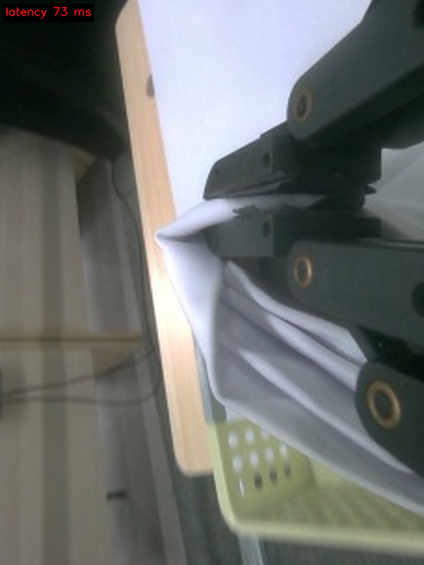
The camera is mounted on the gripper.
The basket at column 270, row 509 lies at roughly 28 centimeters from the camera.
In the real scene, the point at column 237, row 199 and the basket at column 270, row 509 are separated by 25 centimeters, point to point.
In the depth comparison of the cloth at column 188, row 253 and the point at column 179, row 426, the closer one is the cloth at column 188, row 253.
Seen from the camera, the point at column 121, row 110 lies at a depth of 161 centimeters.
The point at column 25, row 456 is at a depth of 122 centimeters.
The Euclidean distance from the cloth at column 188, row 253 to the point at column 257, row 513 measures 22 centimeters.
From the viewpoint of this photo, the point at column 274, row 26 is 40 centimeters away.
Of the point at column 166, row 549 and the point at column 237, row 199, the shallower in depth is the point at column 237, row 199.
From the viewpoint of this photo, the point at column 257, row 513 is 27 centimeters away.
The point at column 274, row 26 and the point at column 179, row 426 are 45 centimeters apart.
